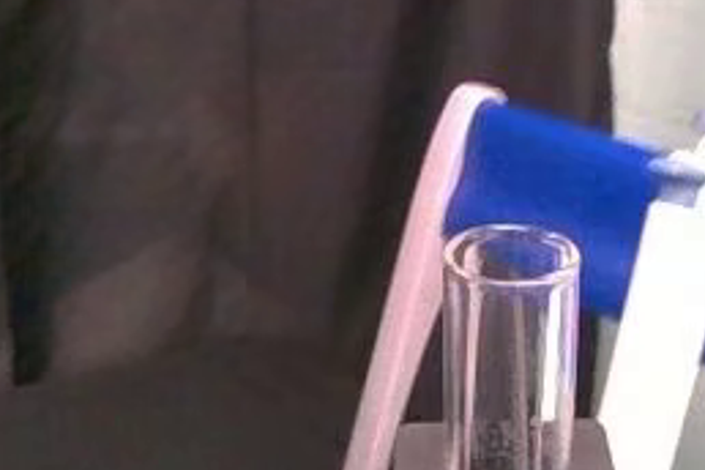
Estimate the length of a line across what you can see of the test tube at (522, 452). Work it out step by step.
Actual size ≈ 1.6 cm
Edges: (446, 452), (569, 452)
Size in pixels = 569 - 446 = 123 px
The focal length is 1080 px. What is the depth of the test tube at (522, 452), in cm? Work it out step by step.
Depth = focal length · actual size / size in pixels = 1080 · 1.6 / 123 = 14.0 cm
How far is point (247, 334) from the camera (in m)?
0.876
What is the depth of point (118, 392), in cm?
77.5
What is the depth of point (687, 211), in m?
0.370
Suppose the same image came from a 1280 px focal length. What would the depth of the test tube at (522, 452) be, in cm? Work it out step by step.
Depth = focal length · actual size / size in pixels = 1280 · 1.6 / 123 = 16.7 cm
